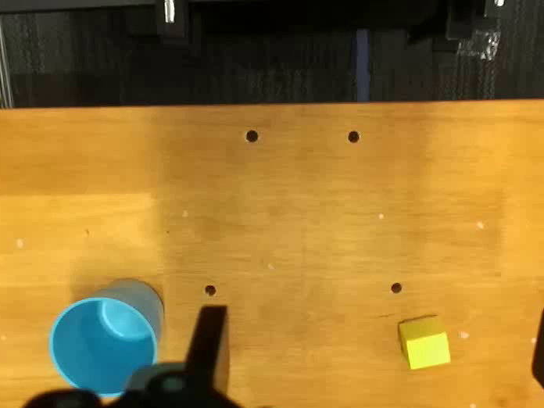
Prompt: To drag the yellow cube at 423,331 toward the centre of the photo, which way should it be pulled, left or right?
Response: left

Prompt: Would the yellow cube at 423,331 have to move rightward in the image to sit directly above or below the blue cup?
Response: no

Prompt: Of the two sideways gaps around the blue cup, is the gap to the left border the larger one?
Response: no

